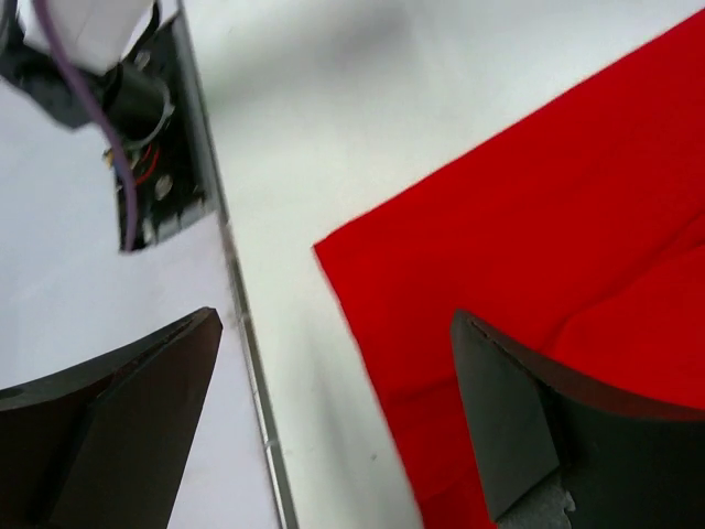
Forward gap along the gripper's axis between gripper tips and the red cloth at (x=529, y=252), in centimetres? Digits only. 8.3
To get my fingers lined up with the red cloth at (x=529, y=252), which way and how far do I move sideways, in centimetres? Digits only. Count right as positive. 10.7
